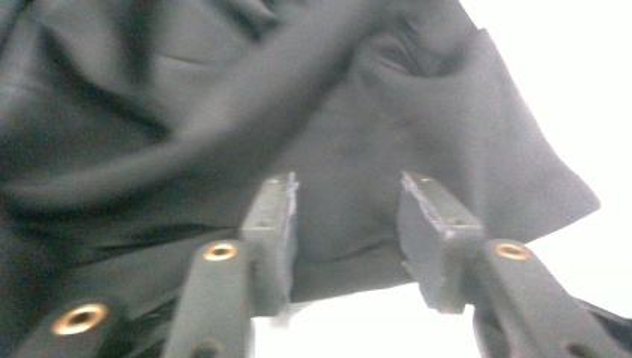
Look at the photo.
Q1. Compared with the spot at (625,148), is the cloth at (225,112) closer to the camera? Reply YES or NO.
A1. YES.

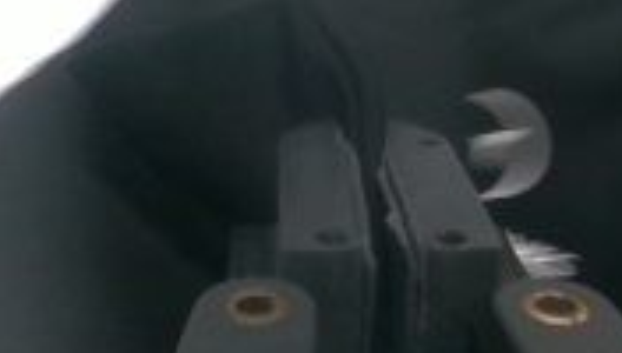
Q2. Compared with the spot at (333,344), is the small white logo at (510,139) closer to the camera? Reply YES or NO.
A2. NO.

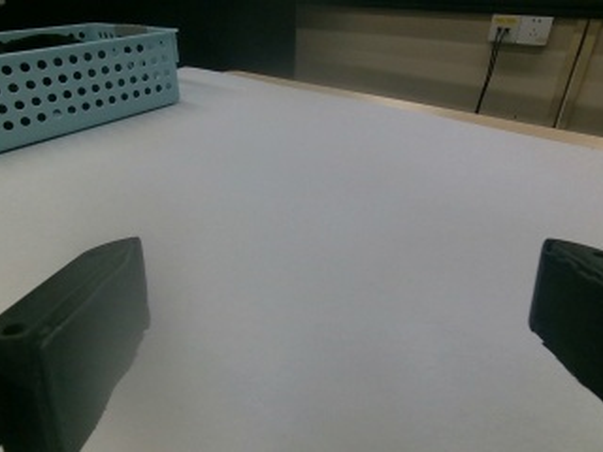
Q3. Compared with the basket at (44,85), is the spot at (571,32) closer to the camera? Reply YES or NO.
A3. NO.

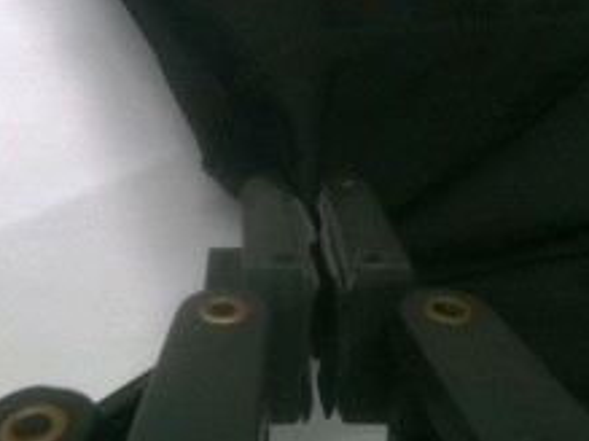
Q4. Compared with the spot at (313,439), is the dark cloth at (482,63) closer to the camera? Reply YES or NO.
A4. NO.

